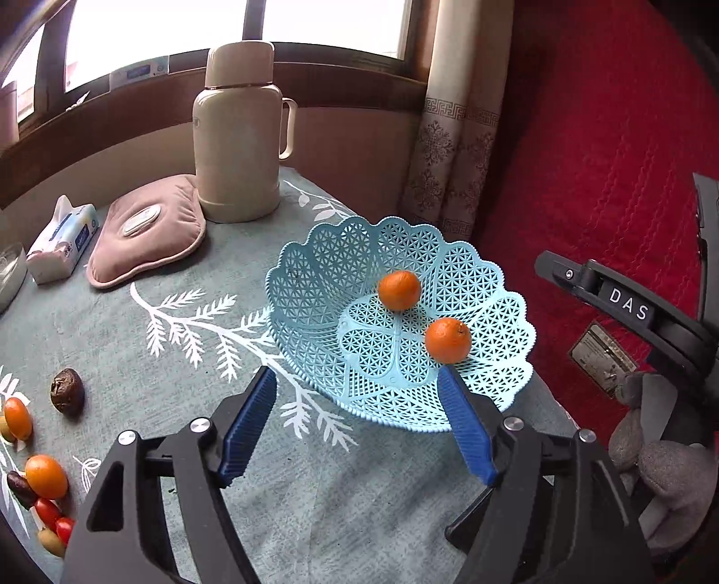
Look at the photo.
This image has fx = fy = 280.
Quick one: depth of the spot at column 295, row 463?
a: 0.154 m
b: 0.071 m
a: 0.154 m
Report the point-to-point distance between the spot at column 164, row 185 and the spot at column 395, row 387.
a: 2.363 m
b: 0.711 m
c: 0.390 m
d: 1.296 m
c: 0.390 m
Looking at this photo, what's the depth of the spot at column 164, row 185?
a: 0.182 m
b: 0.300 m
b: 0.300 m
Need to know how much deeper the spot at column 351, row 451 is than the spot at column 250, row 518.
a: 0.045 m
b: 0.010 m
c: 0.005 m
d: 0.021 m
a: 0.045 m
